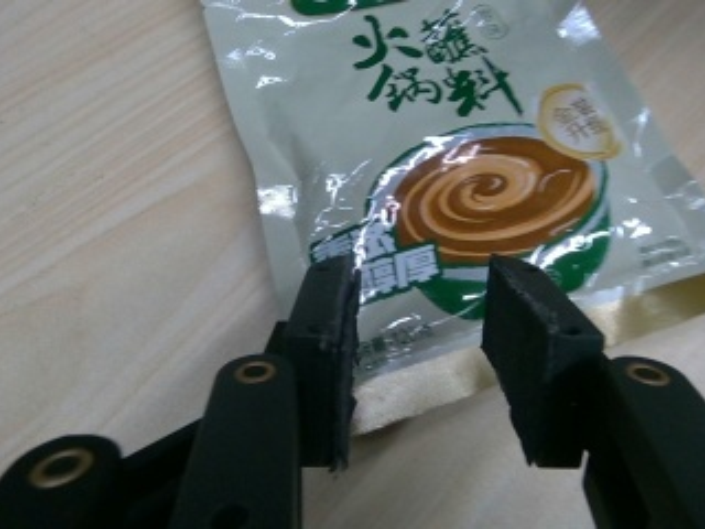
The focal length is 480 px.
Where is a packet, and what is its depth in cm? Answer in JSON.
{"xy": [452, 137], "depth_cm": 13.8}
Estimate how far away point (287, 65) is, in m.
0.157
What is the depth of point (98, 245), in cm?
13.8
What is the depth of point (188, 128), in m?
0.155
